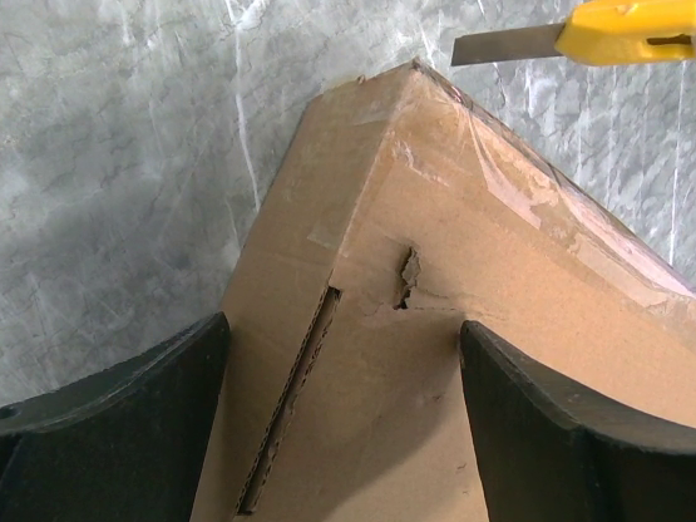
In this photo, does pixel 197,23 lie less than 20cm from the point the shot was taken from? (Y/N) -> Y
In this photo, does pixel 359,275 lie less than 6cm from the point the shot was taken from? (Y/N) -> N
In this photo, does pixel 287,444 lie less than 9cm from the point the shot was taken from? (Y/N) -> N
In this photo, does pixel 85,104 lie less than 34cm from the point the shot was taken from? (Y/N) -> Y
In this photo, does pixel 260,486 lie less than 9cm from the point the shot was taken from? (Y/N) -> N
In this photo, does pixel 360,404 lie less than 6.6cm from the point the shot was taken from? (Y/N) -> N
